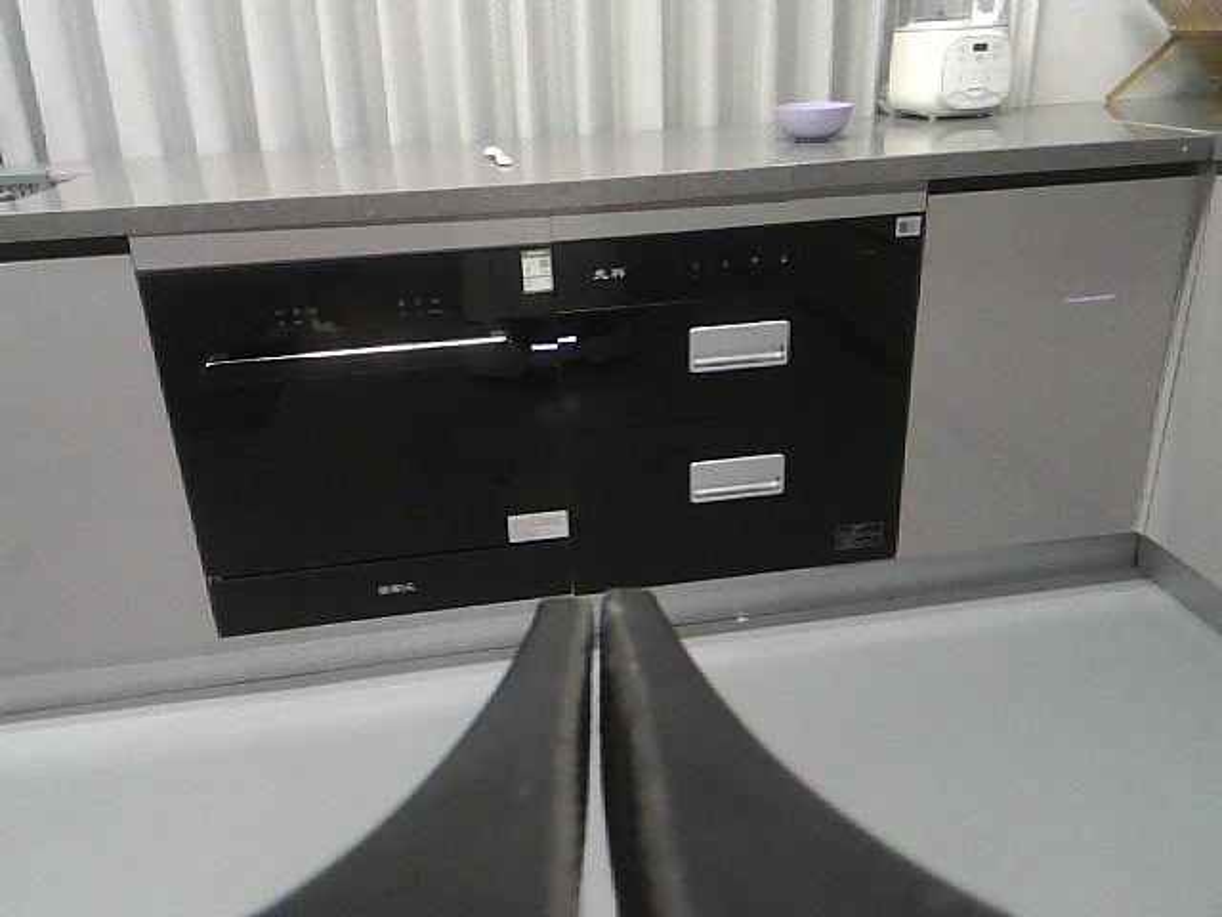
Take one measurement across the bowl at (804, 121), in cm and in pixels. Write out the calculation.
True span ≈ 11.2 cm
Opposite edges: (778, 121), (846, 121)
Span in the image = 846 − 778 = 68 px
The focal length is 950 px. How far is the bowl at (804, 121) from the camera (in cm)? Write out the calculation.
Depth = focal length × true span ÷ span in the image = 950 × 11.2 ÷ 68 = 156.5 cm
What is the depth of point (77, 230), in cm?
128.5
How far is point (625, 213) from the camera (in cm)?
139.0
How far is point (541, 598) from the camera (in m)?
1.622
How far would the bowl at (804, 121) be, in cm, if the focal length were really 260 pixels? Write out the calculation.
Depth = focal length × true span ÷ span in the image = 260 × 11.2 ÷ 68 = 42.8 cm
